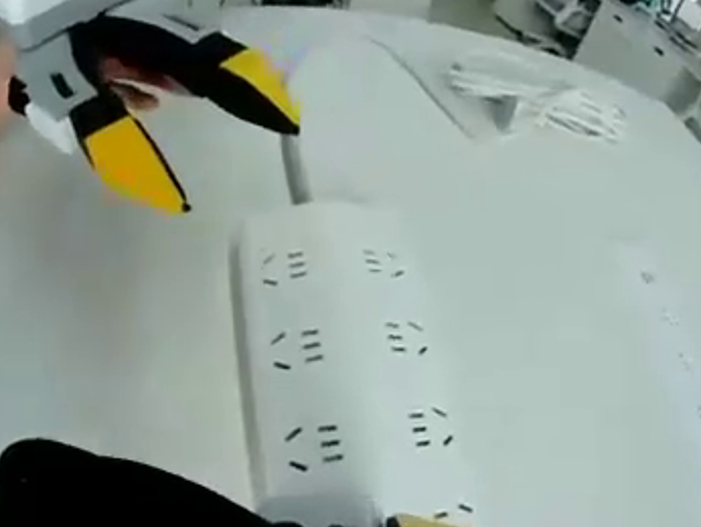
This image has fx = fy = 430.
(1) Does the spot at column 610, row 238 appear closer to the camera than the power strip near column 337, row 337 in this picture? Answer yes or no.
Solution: no
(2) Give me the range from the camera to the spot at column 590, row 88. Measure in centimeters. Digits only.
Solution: 59.5
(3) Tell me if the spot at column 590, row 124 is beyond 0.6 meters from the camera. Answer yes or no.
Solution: no
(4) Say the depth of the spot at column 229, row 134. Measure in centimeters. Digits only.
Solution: 33.9
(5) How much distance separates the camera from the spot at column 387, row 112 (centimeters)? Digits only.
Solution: 39.2
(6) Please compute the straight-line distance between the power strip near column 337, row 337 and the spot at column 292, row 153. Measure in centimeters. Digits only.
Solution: 18.7
